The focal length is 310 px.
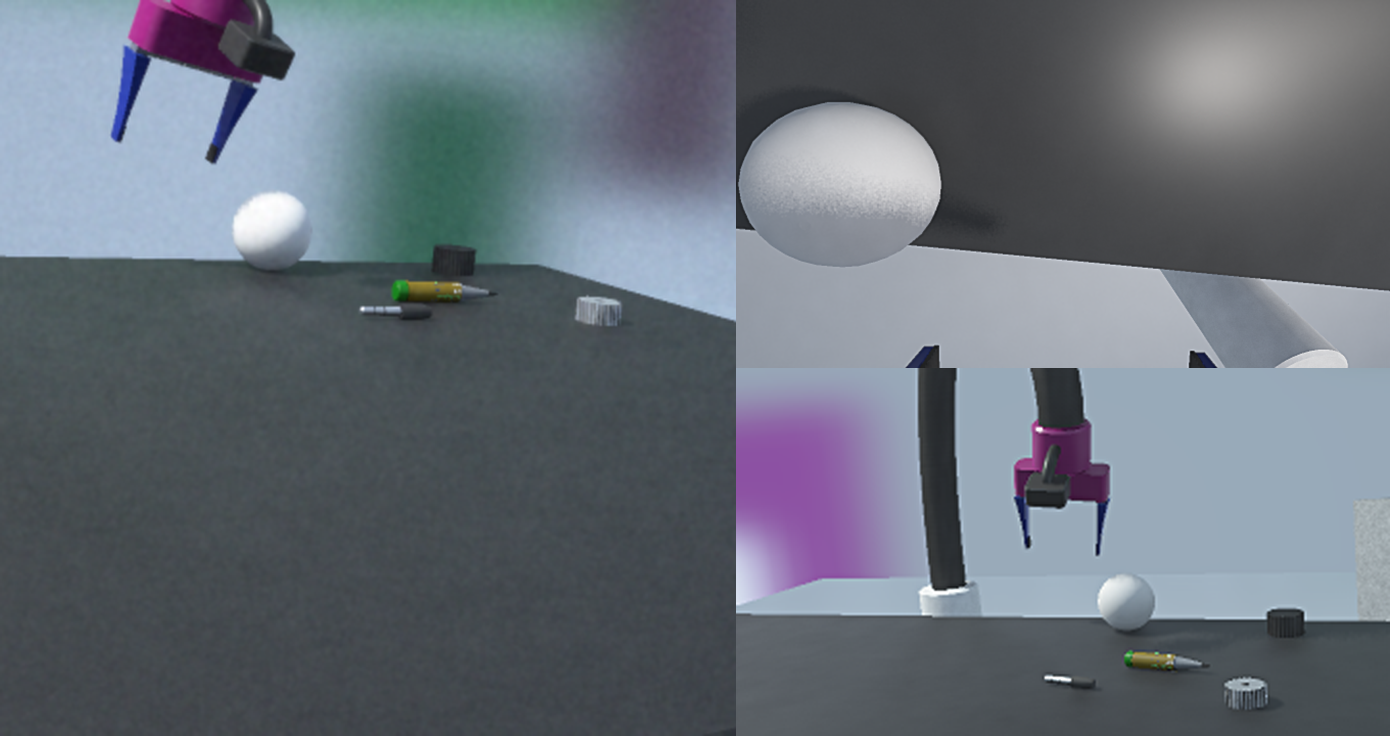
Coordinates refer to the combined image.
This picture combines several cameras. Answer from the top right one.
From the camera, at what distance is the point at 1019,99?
0.156 meters

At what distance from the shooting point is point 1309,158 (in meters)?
0.196

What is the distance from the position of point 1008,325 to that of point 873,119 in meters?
1.391

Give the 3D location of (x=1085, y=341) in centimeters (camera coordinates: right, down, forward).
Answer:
(10.8, 74.0, 144.2)

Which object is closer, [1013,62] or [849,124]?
[849,124]

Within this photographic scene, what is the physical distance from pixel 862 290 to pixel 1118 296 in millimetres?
1033

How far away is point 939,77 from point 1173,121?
0.412 feet

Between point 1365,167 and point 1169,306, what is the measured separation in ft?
4.569

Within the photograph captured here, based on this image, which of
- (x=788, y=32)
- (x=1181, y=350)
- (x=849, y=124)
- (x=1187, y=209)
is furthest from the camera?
(x=1181, y=350)

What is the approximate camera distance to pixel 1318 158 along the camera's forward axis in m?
0.197

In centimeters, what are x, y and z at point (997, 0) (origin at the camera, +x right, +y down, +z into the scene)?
(-2.9, -8.3, 13.8)

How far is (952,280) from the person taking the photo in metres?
1.203

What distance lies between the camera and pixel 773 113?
0.143 meters

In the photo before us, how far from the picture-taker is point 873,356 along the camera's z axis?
1298 mm

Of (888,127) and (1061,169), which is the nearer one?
(888,127)

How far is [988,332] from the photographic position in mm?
1335

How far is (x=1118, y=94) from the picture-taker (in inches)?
6.39
